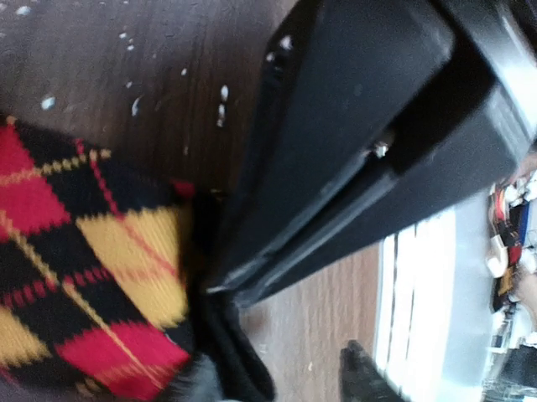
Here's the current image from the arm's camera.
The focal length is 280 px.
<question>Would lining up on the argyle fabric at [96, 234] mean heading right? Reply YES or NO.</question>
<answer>NO</answer>
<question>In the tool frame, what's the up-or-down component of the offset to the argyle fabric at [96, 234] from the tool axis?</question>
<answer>5.1 centimetres up</answer>
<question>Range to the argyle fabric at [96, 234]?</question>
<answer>7.1 centimetres</answer>
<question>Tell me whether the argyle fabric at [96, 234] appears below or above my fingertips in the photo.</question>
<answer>above</answer>
